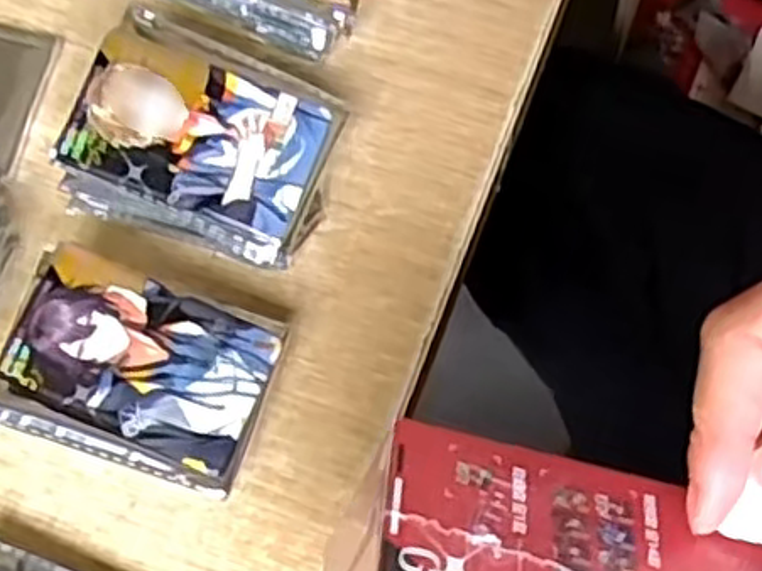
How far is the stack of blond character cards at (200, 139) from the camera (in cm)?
36.9
